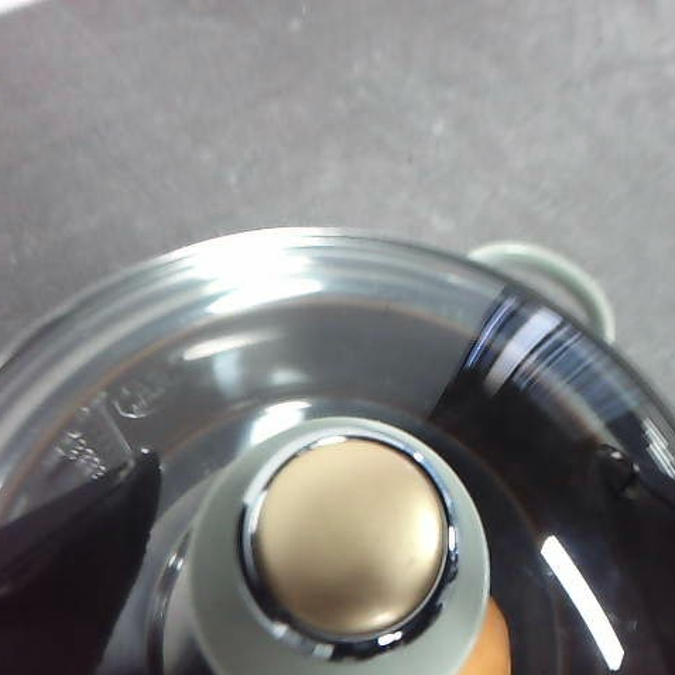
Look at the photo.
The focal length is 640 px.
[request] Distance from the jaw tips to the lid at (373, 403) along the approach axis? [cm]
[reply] 11.4
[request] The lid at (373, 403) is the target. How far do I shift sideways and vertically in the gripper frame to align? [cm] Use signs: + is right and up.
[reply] (-0.2, -4.1)
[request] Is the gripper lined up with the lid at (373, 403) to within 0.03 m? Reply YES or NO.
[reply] NO.
